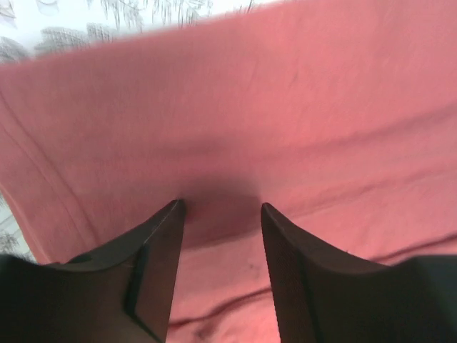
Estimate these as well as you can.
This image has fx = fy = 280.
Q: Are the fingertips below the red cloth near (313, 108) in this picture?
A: yes
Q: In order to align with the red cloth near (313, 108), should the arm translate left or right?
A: right
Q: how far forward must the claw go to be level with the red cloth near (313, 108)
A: 35 mm
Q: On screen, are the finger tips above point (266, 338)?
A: yes
